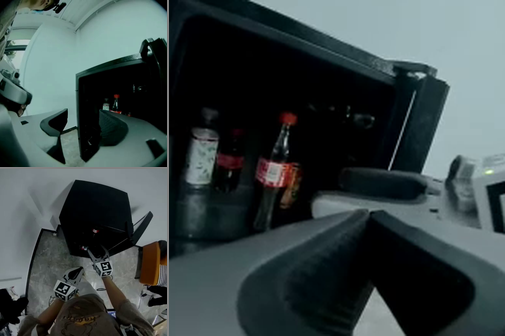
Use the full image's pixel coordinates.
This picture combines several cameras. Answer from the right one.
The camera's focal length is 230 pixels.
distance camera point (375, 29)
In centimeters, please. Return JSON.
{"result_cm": 63.6}
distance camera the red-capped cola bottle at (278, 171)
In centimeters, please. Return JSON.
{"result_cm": 39.5}
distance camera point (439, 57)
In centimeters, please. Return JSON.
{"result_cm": 80.1}
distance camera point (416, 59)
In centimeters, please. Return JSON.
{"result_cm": 75.4}
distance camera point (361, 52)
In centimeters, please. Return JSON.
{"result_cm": 28.5}
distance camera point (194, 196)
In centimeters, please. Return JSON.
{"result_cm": 51.2}
